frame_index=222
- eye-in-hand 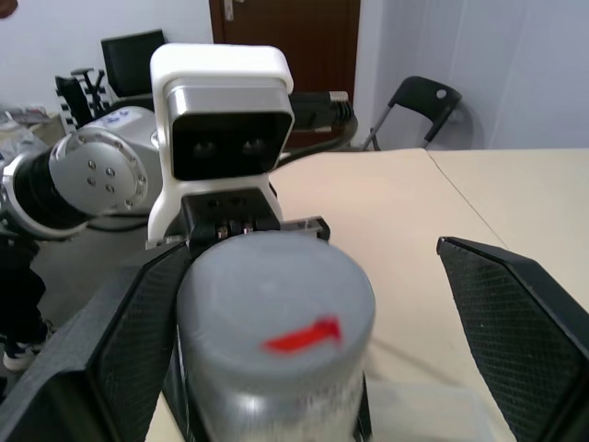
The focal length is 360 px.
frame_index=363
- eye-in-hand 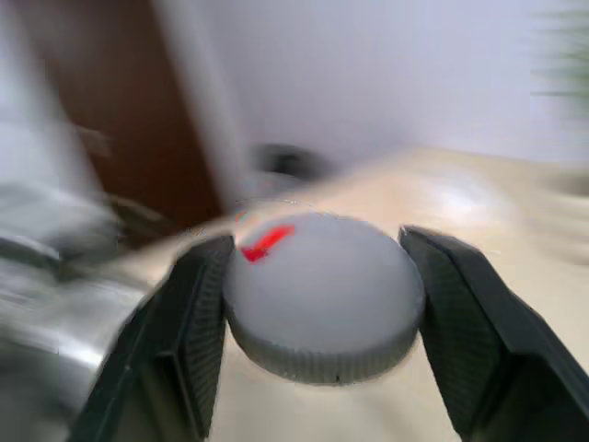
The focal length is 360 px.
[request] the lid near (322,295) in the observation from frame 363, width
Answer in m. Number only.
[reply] 0.045
